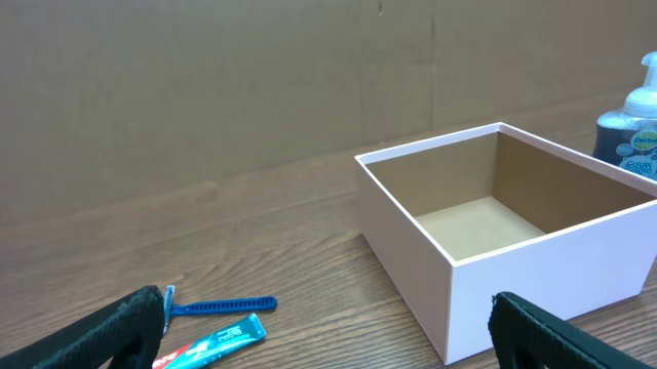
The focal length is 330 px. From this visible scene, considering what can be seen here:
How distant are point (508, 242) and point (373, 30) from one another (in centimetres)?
40.2

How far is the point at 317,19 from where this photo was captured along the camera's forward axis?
53.3 cm

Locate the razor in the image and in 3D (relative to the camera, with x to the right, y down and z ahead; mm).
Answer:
(221, 304), at (-107, 117, 326)

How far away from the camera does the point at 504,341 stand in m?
0.09

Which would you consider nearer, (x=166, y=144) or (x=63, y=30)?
(x=63, y=30)

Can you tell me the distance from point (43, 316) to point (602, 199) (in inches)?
22.33

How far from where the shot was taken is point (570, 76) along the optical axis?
0.71 metres

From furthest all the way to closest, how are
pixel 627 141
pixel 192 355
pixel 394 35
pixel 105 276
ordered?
pixel 394 35
pixel 105 276
pixel 627 141
pixel 192 355

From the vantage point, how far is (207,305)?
0.33 m

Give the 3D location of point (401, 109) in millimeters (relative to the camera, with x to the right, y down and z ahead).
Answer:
(138, -147, 642)

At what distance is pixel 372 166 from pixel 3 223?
0.62 metres

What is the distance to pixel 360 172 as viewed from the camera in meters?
0.34

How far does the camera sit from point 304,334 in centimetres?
29.1

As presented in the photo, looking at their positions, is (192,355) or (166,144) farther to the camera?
(166,144)

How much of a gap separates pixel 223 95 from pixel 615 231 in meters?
0.52

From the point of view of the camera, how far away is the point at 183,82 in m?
0.52

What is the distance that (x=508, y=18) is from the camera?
61.6cm

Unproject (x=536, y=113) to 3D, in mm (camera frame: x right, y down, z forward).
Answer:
(428, -150, 687)
